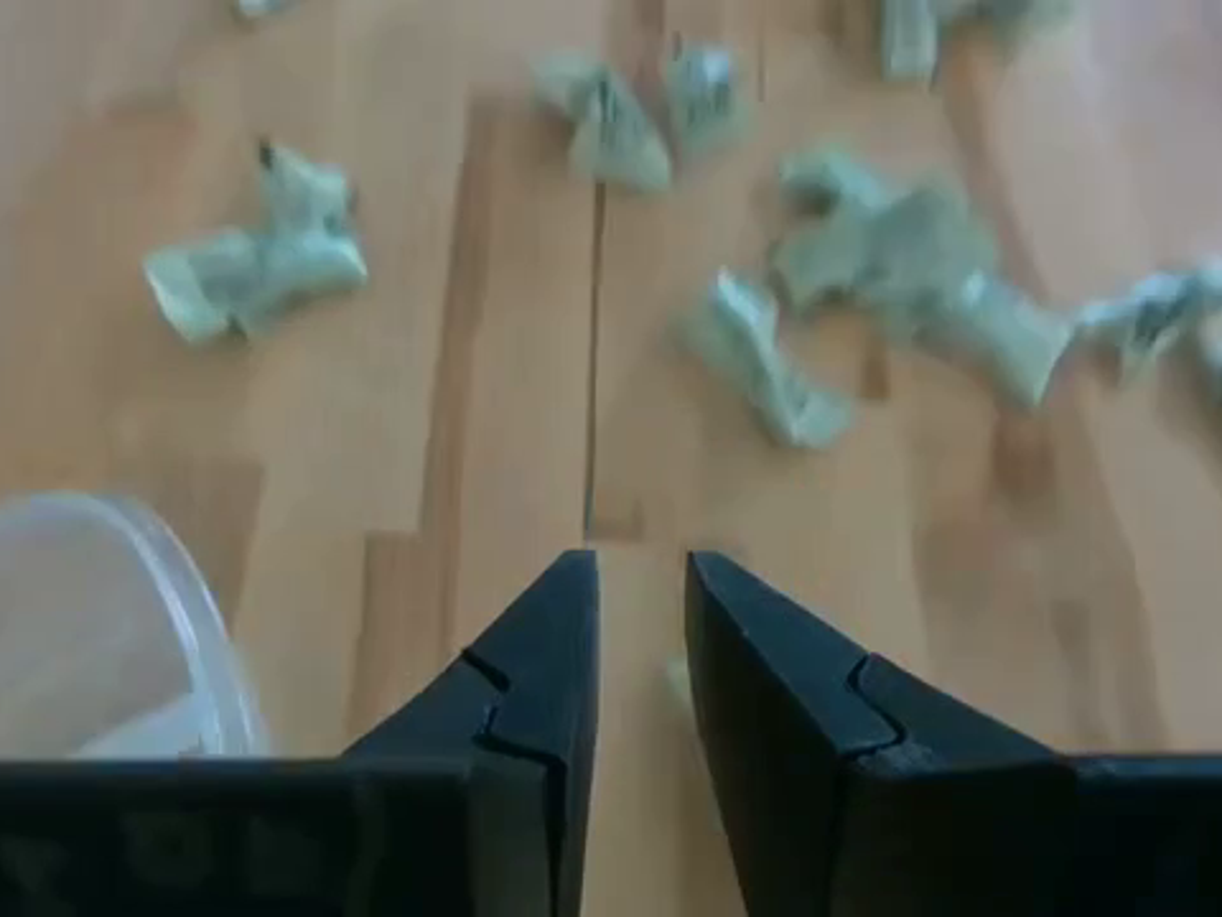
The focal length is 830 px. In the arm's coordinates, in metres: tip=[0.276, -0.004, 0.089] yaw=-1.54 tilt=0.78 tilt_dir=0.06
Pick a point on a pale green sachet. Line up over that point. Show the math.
Pale green sachet: at (729, 332)
Where the gripper would land: (636, 702)
Error right in the image ≈ 0.028 m
Error up in the image ≈ 0.099 m
Image right, in the arm's axes = (cos(yaw), sin(yaw)) = (cos(-1.54), sin(-1.54)) = (0.031, -1.000)
Image up, in the arm's axes = (-sin(yaw), cos(yaw)) = (1.000, 0.031)
Move = error right × image right + error up × image up = 0.028 × (0.031, -1.000) + 0.099 × (1.000, 0.031) = (0.100, -0.025) m
Goal = tip + move = (0.276, -0.004) + (0.100, -0.025) = (0.376, -0.029) m
Distance to move = √(0.100² + (-0.025)²) = 0.103 m
Already lined up (within 0.02 m)? 0.103 ≥ 0.02, so no
